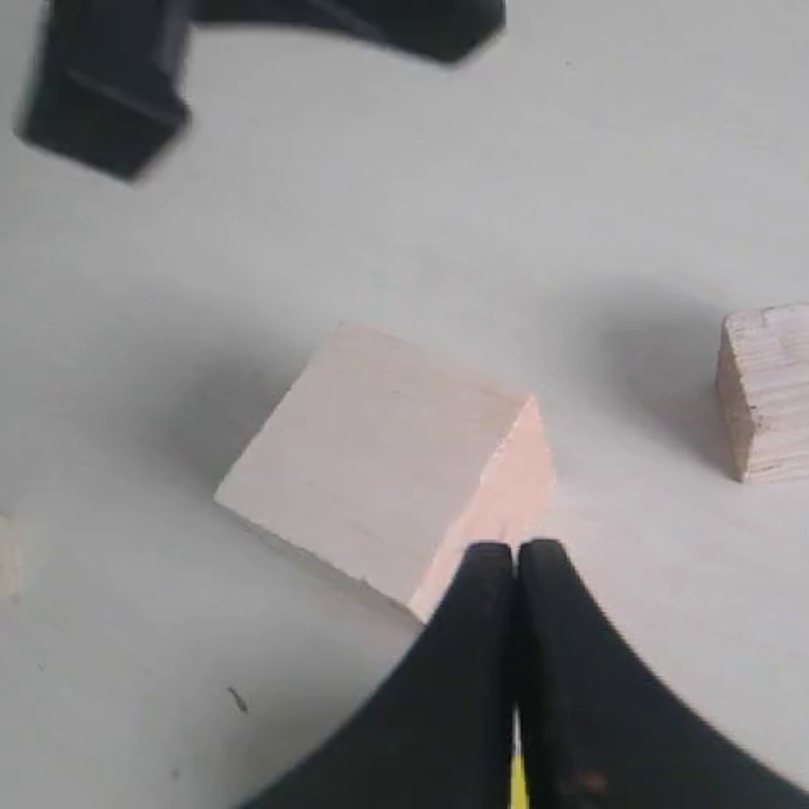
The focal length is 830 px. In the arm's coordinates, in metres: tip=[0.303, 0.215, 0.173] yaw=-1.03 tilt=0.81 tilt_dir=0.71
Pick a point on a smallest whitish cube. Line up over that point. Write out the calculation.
Smallest whitish cube: pixel (804, 375)
Going straight down, the gripper lands at: (594, 702)
Gap right in the picture ≈ 0.081 m
Gap up in the picture ≈ 0.105 m
Picture right, in the arm's axes = (cos(yaw), sin(yaw)) = (cos(-1.03), sin(-1.03)) = (0.515, -0.857)
Picture up, in the arm's axes = (-sin(yaw), cos(yaw)) = (0.857, 0.515)
Move = gap right * picture right + gap up * picture up = 0.081 * (0.515, -0.857) + 0.105 * (0.857, 0.515) = (0.132, -0.015) m
Target = tip + move = (0.303, 0.215) + (0.132, -0.015) = (0.435, 0.200) m
Distance to move = sqrt(0.132^2 + (-0.015)^2) = 0.133 m
Lined up before moving (within 0.02 m)? 0.133 >= 0.02, so no
